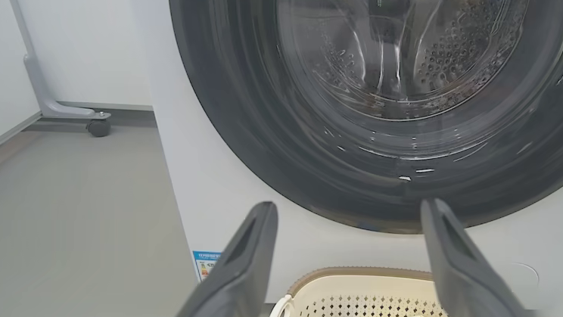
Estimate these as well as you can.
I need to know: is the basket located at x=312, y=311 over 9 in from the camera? yes
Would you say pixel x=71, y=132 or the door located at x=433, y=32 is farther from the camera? pixel x=71, y=132
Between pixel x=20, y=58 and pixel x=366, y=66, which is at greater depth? pixel x=20, y=58
